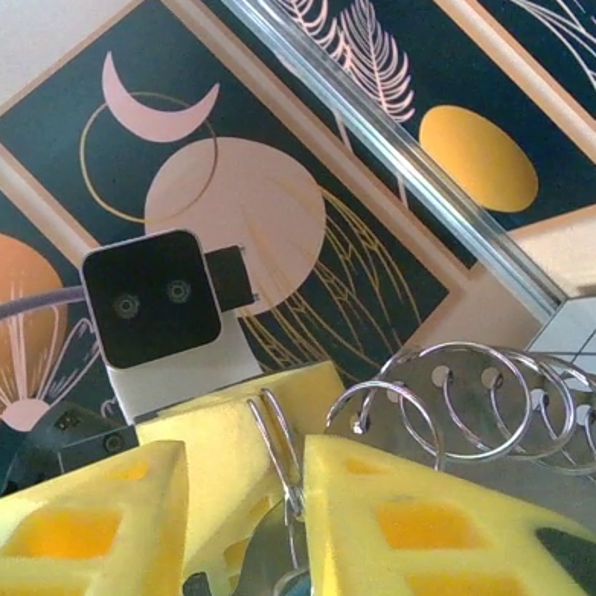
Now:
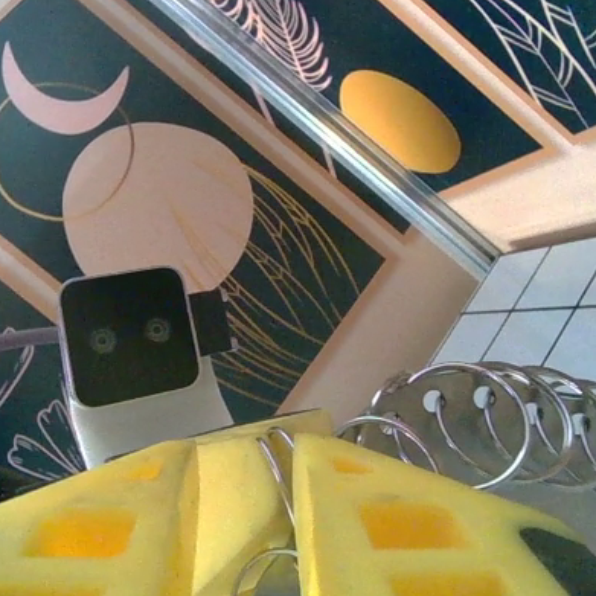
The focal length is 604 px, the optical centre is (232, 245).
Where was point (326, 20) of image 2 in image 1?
[417, 55]
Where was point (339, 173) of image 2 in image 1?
[411, 203]
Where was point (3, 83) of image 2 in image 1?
[102, 89]
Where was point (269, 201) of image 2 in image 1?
[340, 224]
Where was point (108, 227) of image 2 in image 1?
hidden
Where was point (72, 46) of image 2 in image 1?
[168, 60]
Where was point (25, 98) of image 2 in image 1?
[120, 105]
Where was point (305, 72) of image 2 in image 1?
[388, 103]
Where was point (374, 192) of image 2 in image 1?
[444, 225]
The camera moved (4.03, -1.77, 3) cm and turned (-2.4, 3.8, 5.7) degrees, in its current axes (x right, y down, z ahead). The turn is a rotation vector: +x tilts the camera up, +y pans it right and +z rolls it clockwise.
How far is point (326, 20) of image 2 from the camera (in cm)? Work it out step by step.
Same point in image 1: (417, 55)
Lens distortion: small
Without the rotation = (417, 55) rotated by (2.4, -3.8, -5.7) degrees = (356, 15)
Disparity in x = 356 − 326 = 30 px
Pixels from centre = 356 − 232 = 124 px
Depth = (focal length × move right − pixels from centre × move ahead) ÷ disparity = (604 × 4.03 − 124 × 3) ÷ 30 = (2434.12 − 372) ÷ 30 = 2062.12 ÷ 30 = 68.7 cm
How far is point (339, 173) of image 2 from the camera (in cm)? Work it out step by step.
Same point in image 1: (411, 203)
Lens distortion: small
Without the rotation = (411, 203) rotated by (2.4, -3.8, -5.7) degrees = (363, 163)
Disparity in x = 363 − 339 = 24 px
Pixels from centre = 363 − 232 = 131 px
Depth = (focal length × move right − pixels from centre × move ahead) ÷ disparity = (604 × 4.03 − 131 × 3) ÷ 24 = (2434.12 − 393) ÷ 24 = 2041.12 ÷ 24 = 85.0 cm
